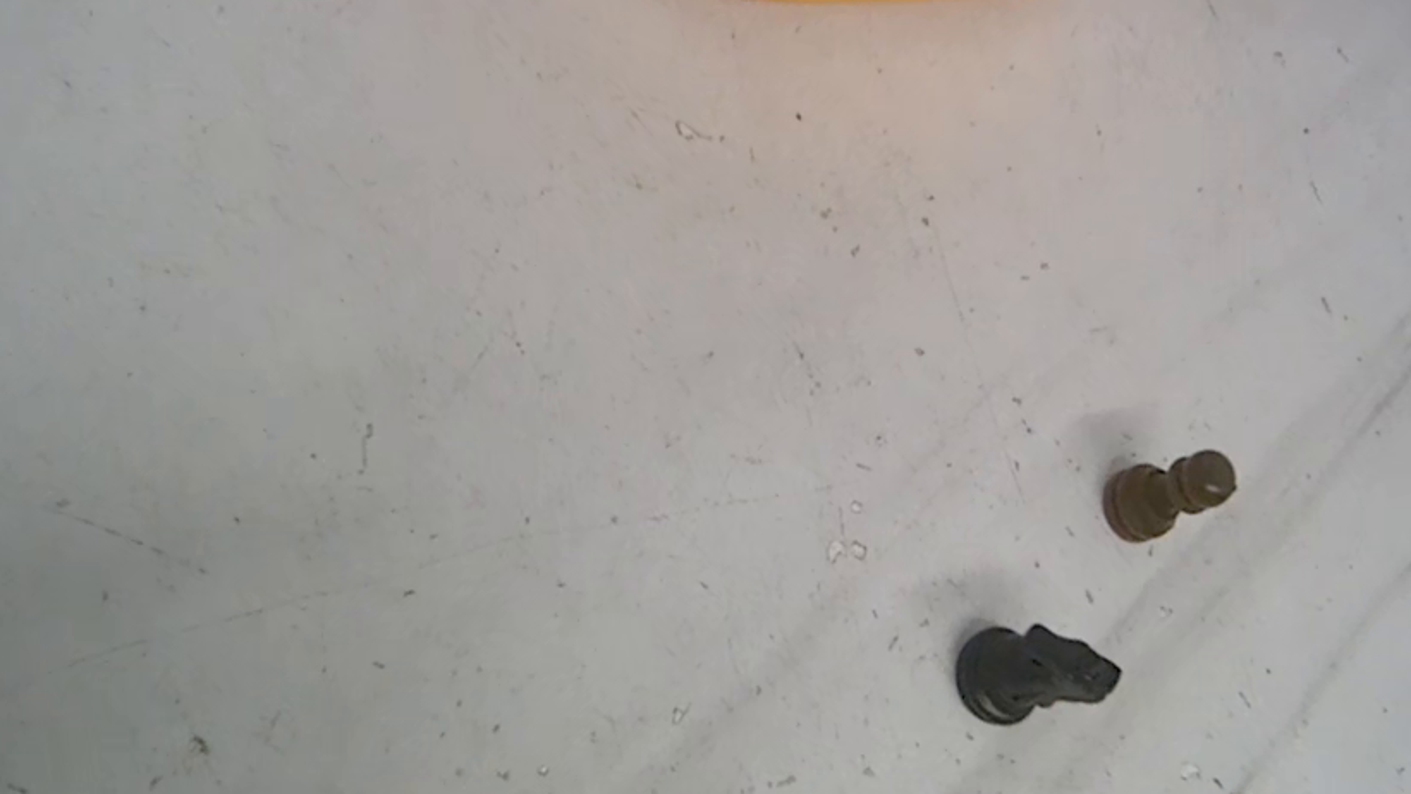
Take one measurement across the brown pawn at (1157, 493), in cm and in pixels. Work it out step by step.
Real size ≈ 2.6 cm
Endpoints: (1109, 518), (1228, 459)
Apparent size = sqrt((1228 - 1109)^2 + (518 - 459)^2) = 133 px
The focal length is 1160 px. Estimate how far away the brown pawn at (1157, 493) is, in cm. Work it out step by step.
Depth = focal length * real size / apparent size = 1160 * 2.6 / 133 = 22.7 cm
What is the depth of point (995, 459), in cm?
24.3
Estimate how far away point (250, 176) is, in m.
0.191
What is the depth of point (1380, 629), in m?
0.279
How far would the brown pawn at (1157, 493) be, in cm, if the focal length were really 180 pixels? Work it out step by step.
Depth = focal length * real size / apparent size = 180 * 2.6 / 133 = 3.5 cm
